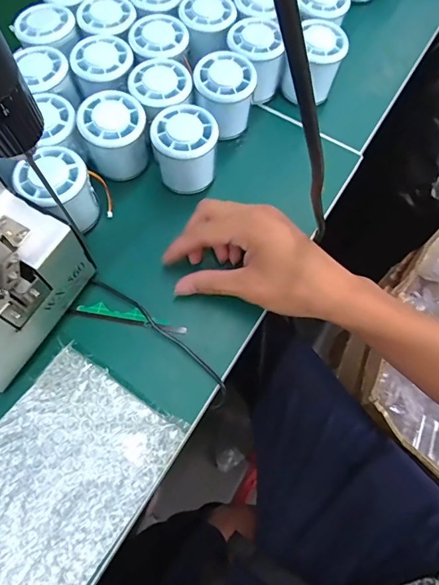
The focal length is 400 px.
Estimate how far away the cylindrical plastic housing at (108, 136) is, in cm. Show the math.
Endpoints: (112, 90), (112, 180)
True size ≈ 8.4 cm
Size in the image = 180 - 90 = 90 px
Depth = focal length · true size / size in the image = 400 · 8.4 / 90 = 37.3 cm
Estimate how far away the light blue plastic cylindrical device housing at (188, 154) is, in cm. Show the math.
Endpoints: (184, 104), (184, 194)
True size ≈ 8.3 cm
Size in the image = 194 - 104 = 90 px
Depth = focal length · true size / size in the image = 400 · 8.3 / 90 = 36.9 cm
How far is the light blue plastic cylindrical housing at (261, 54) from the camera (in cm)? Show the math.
Endpoints: (240, 20), (274, 95)
True size ≈ 8.5 cm
Size in the image = √((274 - 240)² + (95 - 20)²) = 82 px
Depth = focal length · true size / size in the image = 400 · 8.5 / 82 = 41.5 cm
